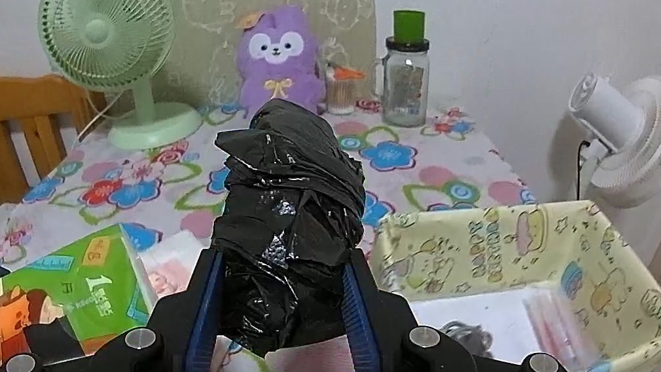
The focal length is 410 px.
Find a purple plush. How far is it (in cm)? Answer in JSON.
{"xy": [278, 48], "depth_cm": 64.6}
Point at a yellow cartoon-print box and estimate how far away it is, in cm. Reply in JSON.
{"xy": [569, 247], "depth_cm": 27.6}
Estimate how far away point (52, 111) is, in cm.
77.5
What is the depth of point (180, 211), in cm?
47.4
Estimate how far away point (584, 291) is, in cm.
24.9
